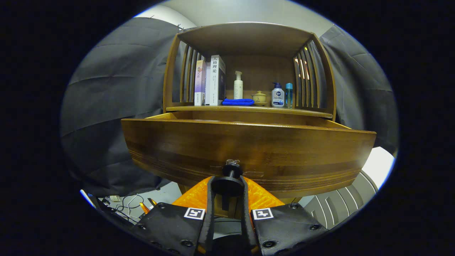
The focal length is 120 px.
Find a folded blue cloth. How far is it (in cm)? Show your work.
Location: (238, 101)
Opposite edges: (222, 102), (254, 102)
Size in the image = 254 − 222 = 32 px
Physical size ≈ 13.5 cm
Distance from the camera = focal length × physical size ÷ size in the image = 120 × 13.5 ÷ 32 = 50.6 cm
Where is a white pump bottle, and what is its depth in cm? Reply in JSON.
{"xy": [238, 85], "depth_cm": 50.4}
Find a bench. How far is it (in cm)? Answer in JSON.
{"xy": [306, 111], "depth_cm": 27.1}
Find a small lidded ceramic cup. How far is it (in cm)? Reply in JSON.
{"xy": [259, 97], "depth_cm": 51.1}
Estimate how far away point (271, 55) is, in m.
0.503
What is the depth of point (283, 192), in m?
0.150
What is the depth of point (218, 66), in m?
0.412
